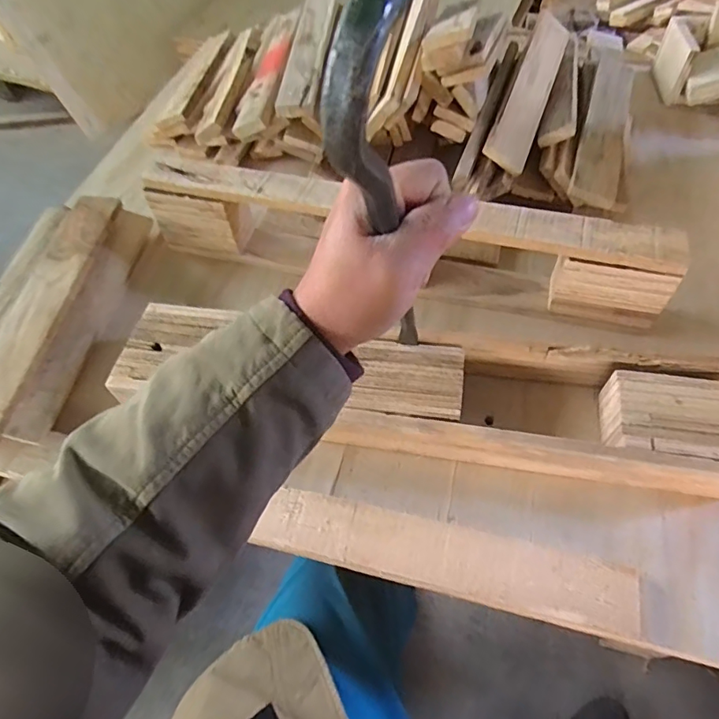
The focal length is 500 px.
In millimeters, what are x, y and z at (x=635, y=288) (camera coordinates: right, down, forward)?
(300, -77, 544)

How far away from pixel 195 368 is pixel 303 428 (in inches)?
2.88

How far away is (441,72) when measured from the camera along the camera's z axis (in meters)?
0.666

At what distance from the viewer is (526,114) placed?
0.698 m

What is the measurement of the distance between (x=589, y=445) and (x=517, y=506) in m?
0.094

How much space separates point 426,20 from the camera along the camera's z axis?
0.721 metres

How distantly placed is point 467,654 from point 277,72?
110.1 centimetres

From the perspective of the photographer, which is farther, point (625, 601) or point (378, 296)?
point (625, 601)

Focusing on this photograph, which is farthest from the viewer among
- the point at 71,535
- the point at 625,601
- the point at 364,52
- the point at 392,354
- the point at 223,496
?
the point at 392,354

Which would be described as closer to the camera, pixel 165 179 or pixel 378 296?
pixel 378 296

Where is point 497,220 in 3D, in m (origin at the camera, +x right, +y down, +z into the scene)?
(0.155, -0.157, 0.562)

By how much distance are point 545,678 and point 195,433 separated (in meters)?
0.955

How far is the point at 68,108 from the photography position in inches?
86.25

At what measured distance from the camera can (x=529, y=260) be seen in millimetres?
670

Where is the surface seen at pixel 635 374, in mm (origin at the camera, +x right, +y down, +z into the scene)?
(284, 15, 515)

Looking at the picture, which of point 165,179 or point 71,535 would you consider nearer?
point 71,535

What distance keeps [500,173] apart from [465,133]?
2.96 inches

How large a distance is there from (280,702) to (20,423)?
418 mm

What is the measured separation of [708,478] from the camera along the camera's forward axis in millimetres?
459

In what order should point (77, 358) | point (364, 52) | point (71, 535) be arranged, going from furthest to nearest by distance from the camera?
1. point (77, 358)
2. point (71, 535)
3. point (364, 52)

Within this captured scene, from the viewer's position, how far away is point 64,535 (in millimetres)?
253

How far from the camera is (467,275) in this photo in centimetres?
64.4

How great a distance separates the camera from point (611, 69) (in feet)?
2.651
